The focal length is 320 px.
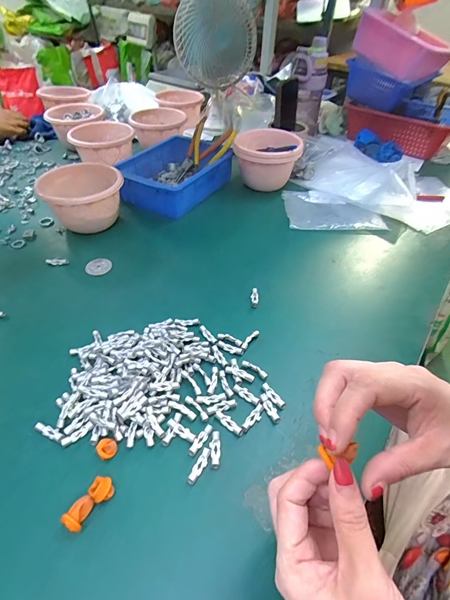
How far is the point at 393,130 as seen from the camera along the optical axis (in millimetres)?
987

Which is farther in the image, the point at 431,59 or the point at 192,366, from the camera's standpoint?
the point at 431,59

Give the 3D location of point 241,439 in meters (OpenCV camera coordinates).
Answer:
(0.018, 0.150, 0.345)

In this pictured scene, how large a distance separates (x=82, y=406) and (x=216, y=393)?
0.151 metres

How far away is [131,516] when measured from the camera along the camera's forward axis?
29.7 centimetres

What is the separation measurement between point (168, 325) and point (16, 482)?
236 millimetres

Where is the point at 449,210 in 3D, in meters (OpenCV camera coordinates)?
(0.498, -0.199, 0.711)

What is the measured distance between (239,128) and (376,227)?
0.541m

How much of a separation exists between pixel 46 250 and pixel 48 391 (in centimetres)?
30.1

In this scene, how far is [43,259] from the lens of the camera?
56.0 cm

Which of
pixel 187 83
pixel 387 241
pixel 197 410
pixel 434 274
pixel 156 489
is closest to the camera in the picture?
pixel 156 489

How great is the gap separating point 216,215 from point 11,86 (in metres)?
2.402

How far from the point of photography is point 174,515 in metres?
0.298

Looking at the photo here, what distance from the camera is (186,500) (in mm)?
305

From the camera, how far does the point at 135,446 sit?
1.101ft

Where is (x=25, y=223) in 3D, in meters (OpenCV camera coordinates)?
(-0.397, -0.152, 0.639)

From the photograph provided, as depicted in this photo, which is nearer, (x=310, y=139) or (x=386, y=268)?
(x=386, y=268)

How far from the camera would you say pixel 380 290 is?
1.781 feet

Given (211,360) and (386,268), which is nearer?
(211,360)

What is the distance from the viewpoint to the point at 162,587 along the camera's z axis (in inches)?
10.51

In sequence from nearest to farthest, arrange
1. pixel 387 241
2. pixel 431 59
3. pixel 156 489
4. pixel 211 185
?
pixel 156 489 → pixel 387 241 → pixel 211 185 → pixel 431 59

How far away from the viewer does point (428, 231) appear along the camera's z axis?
0.652m

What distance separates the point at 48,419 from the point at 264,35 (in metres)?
1.255
